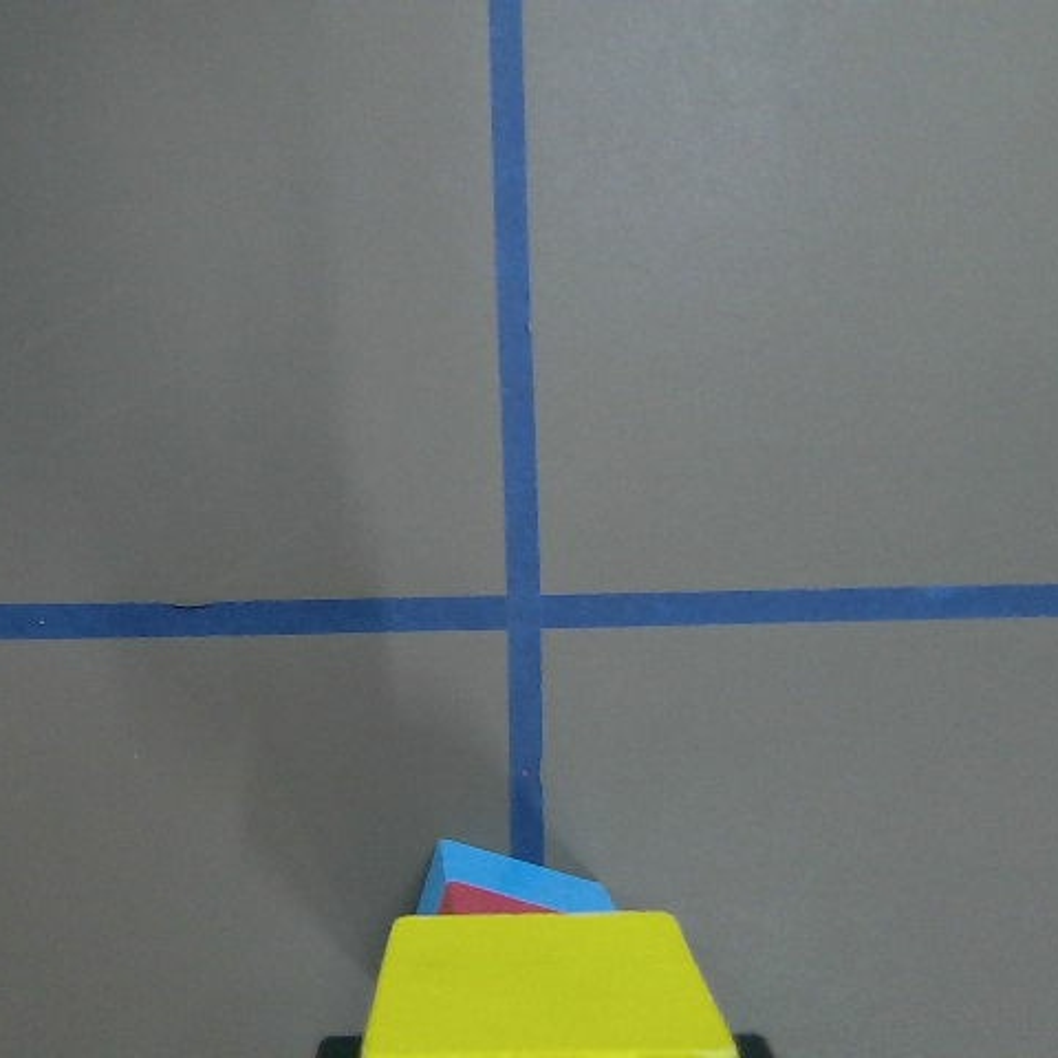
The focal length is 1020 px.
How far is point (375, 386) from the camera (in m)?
0.298
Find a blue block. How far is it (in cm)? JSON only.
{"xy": [466, 865], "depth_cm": 28.0}
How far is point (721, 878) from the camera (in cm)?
30.1
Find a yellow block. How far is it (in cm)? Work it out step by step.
Pixel: (472, 986)
Opposite edges: (378, 985), (704, 985)
Apparent span = 704 - 378 = 326 px
Real span: about 5.1 cm
Depth = focal length * real span / apparent span = 1020 * 5.1 / 326 = 16.0 cm
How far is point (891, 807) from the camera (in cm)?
30.6
